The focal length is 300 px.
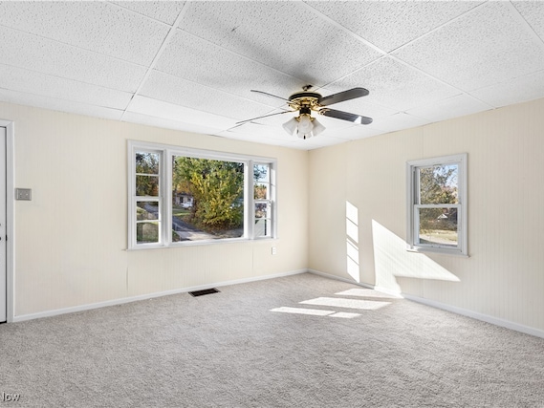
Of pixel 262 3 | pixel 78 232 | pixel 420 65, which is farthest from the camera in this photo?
pixel 78 232

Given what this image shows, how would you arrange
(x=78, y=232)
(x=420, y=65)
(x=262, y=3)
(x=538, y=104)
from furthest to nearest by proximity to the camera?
(x=78, y=232) → (x=538, y=104) → (x=420, y=65) → (x=262, y=3)

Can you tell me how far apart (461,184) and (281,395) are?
3224 millimetres

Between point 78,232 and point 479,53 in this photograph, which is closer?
point 479,53

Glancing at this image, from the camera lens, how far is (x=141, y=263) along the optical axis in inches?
164

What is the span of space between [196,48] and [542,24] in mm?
2247

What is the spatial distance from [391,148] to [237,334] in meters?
3.35

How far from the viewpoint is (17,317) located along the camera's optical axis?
3.35 meters

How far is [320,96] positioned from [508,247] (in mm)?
2670

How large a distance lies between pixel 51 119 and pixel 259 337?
3.46 meters

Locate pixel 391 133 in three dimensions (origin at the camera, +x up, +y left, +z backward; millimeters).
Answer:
(1059, -1788, -4458)

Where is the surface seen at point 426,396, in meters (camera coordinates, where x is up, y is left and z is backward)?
(-1.34, -1.08, -2.08)

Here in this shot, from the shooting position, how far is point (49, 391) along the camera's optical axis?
2132 mm

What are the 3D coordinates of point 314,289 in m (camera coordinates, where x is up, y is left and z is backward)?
(-1.35, -0.66, -4.67)

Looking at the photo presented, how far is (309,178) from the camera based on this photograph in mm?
5882

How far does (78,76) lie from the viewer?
2.64 metres

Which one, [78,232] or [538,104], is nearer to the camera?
[538,104]

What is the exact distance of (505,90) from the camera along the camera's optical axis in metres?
2.85

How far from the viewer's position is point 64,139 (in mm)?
3619

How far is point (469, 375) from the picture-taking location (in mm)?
2328

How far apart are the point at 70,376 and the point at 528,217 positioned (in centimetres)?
450

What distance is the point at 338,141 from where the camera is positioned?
5123mm
